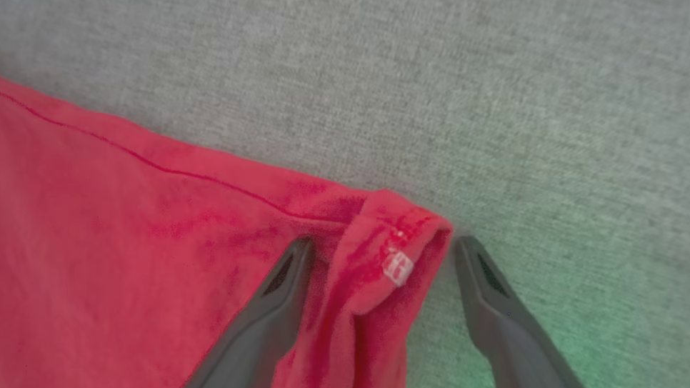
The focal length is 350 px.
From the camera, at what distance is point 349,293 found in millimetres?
87

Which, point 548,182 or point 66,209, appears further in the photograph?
point 66,209

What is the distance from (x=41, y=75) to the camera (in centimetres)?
12.6

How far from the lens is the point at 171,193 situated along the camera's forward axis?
0.11 metres

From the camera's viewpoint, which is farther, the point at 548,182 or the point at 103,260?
the point at 103,260

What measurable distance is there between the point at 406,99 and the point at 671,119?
0.07 m

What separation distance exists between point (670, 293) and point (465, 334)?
5.3 cm

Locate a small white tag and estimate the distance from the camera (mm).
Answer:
[396,267], 82 mm

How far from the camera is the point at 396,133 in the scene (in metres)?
0.10

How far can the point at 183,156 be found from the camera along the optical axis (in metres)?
0.11

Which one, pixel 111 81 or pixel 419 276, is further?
pixel 111 81

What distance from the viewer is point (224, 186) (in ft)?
0.34

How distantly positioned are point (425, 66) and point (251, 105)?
0.170 ft

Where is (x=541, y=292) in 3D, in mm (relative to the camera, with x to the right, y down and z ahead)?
(52, 26, 89)

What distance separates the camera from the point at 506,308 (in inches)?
2.86

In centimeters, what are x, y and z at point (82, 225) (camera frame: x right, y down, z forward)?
(-8.1, 1.0, 11.4)

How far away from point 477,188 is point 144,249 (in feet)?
0.32

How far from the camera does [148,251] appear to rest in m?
0.11
